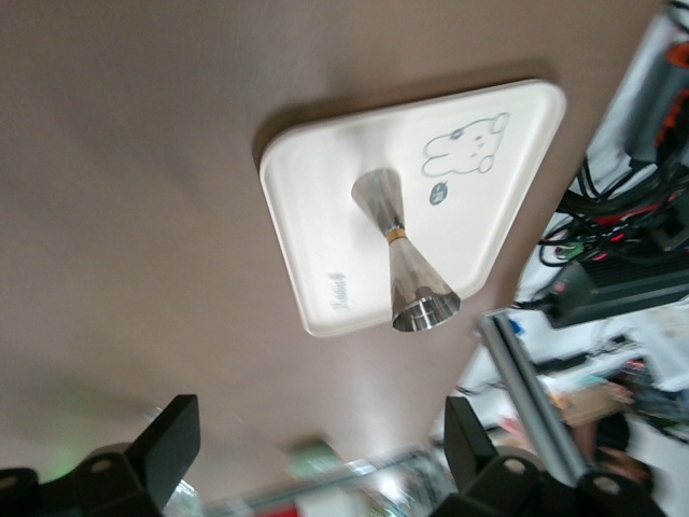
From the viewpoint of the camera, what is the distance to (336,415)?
0.899 meters

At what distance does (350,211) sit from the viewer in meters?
0.343

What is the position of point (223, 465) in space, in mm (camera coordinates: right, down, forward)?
(-309, 503, 1029)

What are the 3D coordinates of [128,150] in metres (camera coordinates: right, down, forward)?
(-0.131, -0.067, 0.247)

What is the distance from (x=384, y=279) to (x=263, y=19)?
29.8 centimetres

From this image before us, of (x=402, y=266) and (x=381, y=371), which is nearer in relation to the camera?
(x=402, y=266)

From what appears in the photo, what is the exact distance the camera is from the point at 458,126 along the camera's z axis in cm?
29.7

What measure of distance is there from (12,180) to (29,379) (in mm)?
295

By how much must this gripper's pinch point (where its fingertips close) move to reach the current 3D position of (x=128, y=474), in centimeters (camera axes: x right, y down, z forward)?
(-4.3, -1.0, -6.3)

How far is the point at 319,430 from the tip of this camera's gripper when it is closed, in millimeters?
875

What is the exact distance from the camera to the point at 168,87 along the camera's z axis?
222 millimetres

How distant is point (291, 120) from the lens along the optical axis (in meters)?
0.259

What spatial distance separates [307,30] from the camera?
0.217 meters

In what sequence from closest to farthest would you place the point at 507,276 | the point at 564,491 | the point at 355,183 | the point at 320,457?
1. the point at 564,491
2. the point at 355,183
3. the point at 507,276
4. the point at 320,457

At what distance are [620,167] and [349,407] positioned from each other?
2.208 feet

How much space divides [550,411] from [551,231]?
249 millimetres

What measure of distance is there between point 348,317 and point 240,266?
0.584 ft

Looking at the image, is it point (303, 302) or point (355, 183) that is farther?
point (303, 302)

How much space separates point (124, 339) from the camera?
1.386ft

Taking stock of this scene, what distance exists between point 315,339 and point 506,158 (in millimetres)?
326

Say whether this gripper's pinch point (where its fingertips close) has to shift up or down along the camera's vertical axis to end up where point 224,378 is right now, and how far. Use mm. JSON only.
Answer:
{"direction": "down", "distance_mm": 97}

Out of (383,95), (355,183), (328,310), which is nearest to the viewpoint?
(383,95)

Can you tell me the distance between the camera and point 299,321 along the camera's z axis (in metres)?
0.490

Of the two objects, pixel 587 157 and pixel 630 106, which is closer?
pixel 630 106

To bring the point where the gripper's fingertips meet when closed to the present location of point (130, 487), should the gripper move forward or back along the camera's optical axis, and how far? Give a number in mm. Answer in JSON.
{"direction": "back", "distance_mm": 72}

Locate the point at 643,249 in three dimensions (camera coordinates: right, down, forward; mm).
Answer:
(371, -17, 519)

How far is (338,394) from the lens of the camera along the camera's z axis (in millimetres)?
780
